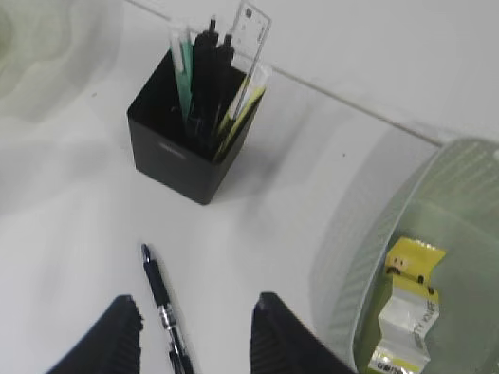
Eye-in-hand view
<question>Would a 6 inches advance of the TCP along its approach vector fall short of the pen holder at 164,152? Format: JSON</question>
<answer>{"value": true}</answer>
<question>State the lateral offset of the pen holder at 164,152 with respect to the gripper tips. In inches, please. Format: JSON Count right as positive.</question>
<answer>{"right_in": -0.6}</answer>
